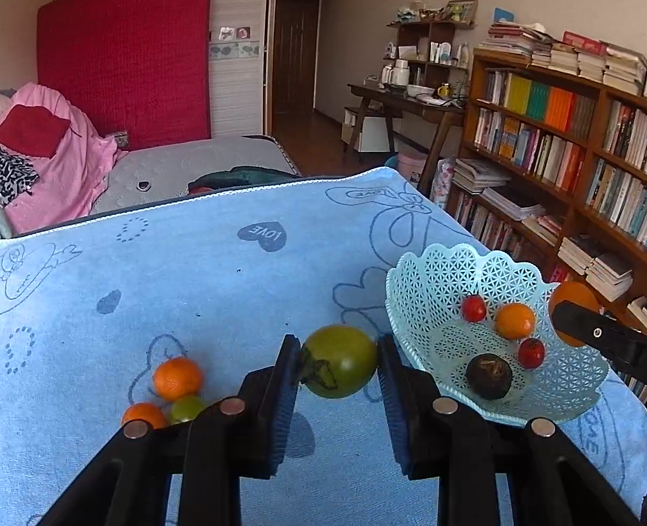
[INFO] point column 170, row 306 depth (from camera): 32 cm
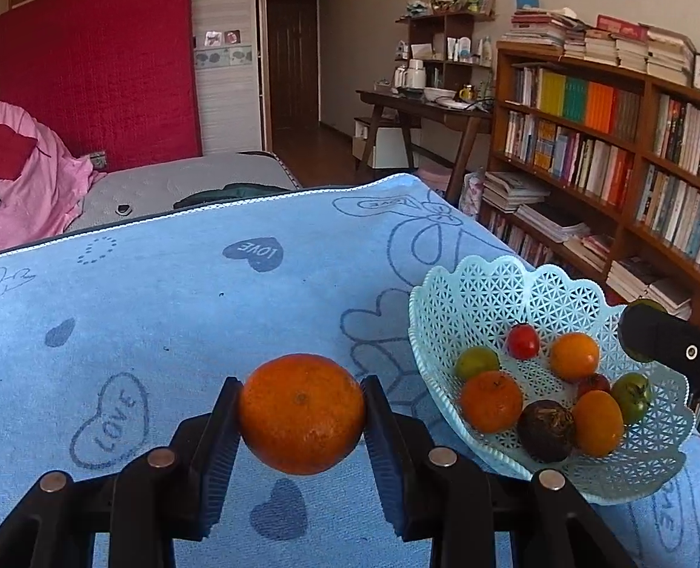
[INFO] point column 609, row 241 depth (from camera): 126 cm
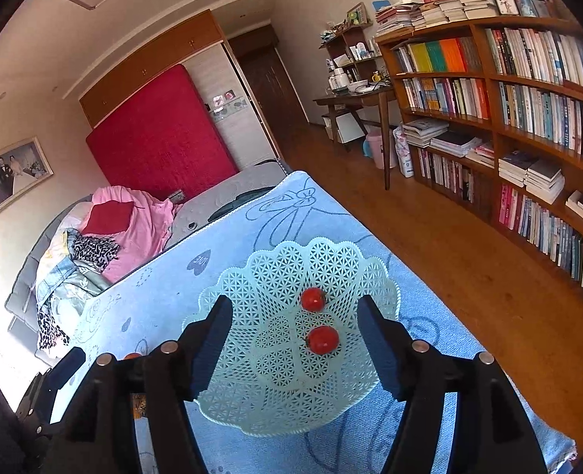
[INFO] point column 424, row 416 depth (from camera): 4 cm
